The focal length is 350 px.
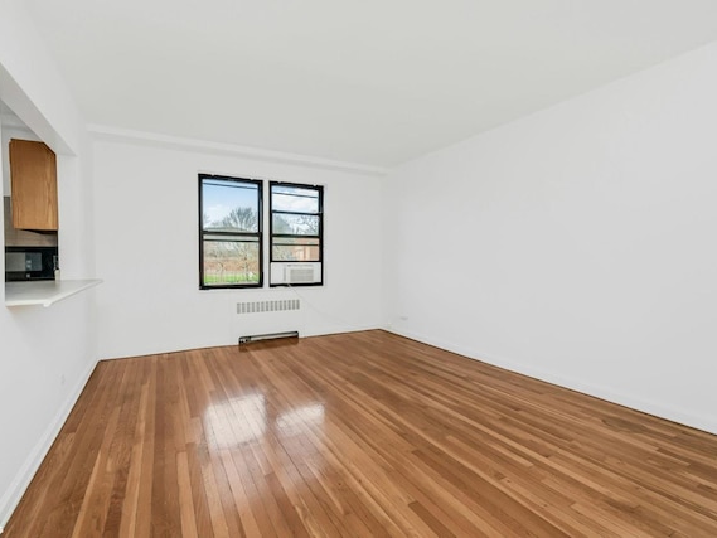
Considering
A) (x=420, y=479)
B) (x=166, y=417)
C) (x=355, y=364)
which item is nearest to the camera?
(x=420, y=479)

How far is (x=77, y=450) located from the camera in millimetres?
2501

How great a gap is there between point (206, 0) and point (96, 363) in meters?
4.33

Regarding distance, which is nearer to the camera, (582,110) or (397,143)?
(582,110)

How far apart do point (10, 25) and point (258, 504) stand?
9.97 feet

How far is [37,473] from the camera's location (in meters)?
2.24

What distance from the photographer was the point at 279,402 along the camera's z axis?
330cm

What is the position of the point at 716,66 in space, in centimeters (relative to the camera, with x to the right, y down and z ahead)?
(279, -158, 263)

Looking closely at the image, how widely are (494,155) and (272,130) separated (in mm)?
2882

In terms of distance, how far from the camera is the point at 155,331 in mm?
5006

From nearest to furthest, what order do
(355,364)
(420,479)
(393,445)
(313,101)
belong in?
(420,479) → (393,445) → (313,101) → (355,364)

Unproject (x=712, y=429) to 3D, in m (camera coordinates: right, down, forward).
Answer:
(2.78, 1.26, 2.66)

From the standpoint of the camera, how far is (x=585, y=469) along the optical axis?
2225 millimetres

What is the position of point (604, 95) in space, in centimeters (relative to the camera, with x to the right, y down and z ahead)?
(238, -168, 330)

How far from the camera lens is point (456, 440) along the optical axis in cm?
259

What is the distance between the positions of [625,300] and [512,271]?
1.25 metres

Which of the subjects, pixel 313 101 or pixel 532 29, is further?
pixel 313 101

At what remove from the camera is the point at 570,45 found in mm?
2664

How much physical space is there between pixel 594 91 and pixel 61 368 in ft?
17.9

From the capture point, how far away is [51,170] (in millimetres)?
3373

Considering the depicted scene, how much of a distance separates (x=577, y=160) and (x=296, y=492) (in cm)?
389

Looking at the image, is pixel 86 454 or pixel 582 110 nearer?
pixel 86 454

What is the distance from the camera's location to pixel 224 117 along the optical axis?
4.12m
